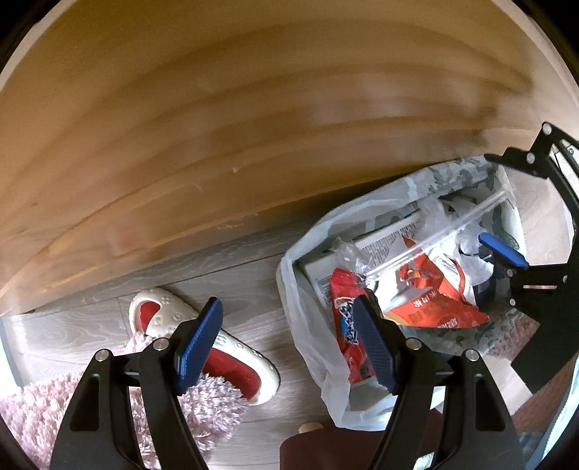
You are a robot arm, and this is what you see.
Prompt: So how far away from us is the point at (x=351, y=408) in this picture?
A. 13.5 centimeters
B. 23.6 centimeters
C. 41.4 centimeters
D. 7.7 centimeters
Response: A. 13.5 centimeters

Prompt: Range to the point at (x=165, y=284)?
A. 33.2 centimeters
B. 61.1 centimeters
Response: A. 33.2 centimeters

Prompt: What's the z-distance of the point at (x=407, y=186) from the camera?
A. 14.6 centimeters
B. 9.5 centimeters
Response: A. 14.6 centimeters

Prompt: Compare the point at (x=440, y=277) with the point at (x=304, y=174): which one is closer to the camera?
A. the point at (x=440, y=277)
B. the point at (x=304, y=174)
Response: B. the point at (x=304, y=174)

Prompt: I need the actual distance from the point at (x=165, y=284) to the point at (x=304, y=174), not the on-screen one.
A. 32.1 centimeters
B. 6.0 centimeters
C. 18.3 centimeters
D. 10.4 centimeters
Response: A. 32.1 centimeters

